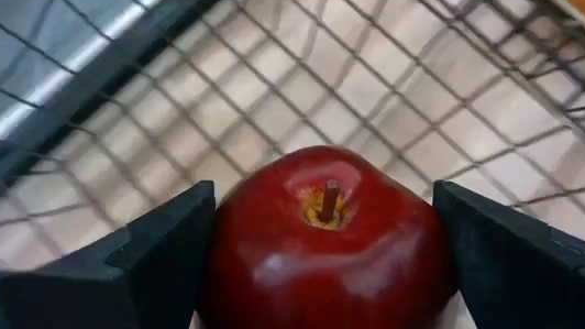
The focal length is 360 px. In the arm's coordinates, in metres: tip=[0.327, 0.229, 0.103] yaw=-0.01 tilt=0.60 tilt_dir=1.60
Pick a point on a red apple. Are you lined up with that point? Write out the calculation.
Red apple: pixel (327, 241)
Going straight down, the gripper lands at: (326, 196)
Error right in the picture ≈ -0.002 m
Error up in the picture ≈ -0.012 m
Picture right, in the arm's axes = (cos(yaw), sin(yaw)) = (cos(-0.01), sin(-0.01)) = (1.000, -0.010)
Picture up, in the arm's axes = (-sin(yaw), cos(yaw)) = (0.010, 1.000)
Move = error right × picture right + error up × picture up = -0.002 × (1.000, -0.010) + (-0.012) × (0.010, 1.000) = (-0.002, -0.012) m
Target = tip + move = (0.327, 0.229) + (-0.002, -0.012) = (0.325, 0.217) m
Length of the move = √((-0.002)² + (-0.012)²) = 0.012 m
Lined up (within 0.02 m)? 0.012 < 0.02, so yes
